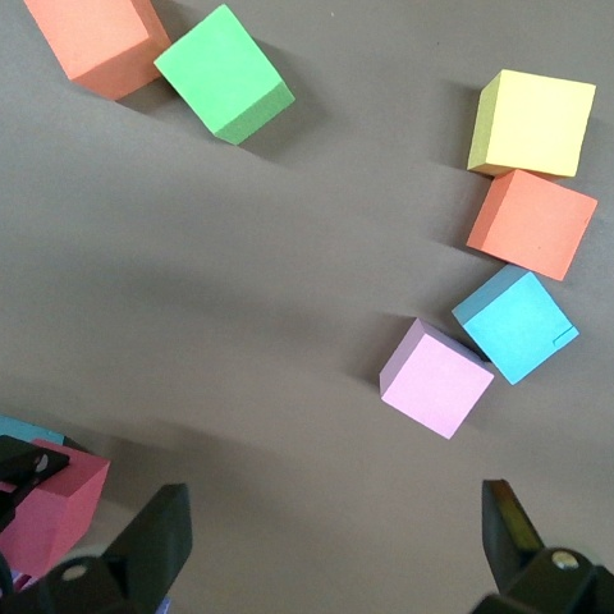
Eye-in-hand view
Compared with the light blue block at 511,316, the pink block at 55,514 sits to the left in the photo.
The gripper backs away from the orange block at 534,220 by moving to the left.
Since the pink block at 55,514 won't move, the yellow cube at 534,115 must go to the left in the image to meet it.
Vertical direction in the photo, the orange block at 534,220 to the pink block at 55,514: down.
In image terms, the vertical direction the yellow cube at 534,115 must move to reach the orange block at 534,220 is down.
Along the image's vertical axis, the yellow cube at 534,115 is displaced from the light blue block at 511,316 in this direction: up.
